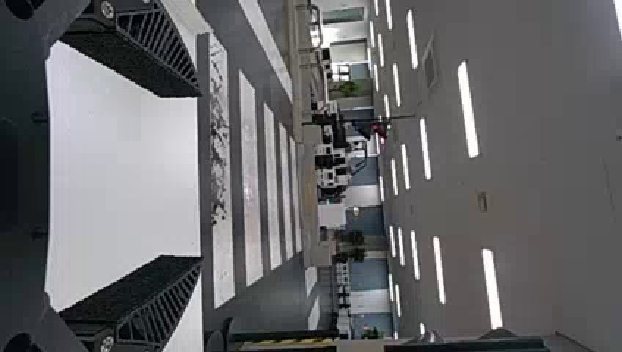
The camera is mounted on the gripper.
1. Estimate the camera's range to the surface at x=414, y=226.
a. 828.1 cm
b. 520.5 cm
a
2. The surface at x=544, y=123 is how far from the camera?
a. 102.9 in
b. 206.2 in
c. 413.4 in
a
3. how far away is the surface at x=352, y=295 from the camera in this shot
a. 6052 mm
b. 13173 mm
b
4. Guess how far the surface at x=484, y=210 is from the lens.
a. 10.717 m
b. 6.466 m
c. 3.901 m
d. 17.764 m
c
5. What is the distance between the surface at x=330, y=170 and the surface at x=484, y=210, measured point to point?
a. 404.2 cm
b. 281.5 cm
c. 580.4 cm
c
